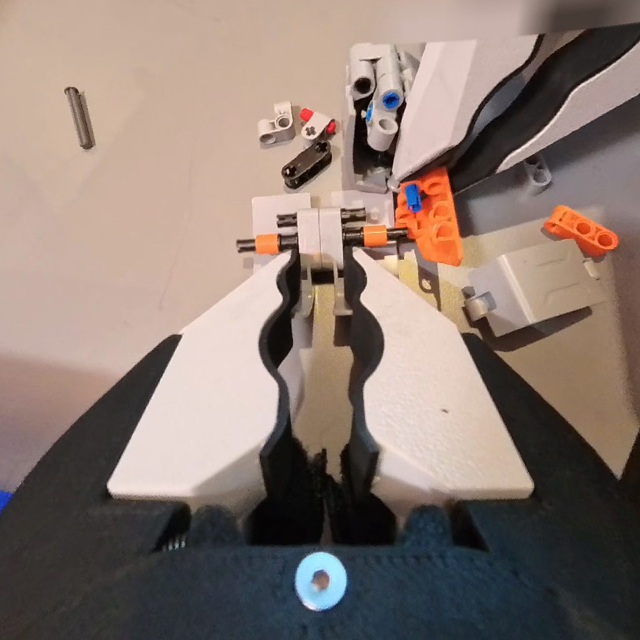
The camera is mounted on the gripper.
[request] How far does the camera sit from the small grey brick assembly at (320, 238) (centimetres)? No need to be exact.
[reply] 15
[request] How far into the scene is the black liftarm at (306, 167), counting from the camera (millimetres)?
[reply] 161
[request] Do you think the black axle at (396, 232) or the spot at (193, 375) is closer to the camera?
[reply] spot at (193, 375)
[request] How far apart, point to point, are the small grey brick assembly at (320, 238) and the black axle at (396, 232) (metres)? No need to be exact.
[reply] 0.03
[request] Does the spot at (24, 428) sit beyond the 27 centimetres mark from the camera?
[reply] No.
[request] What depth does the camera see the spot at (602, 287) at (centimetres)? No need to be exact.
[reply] 15
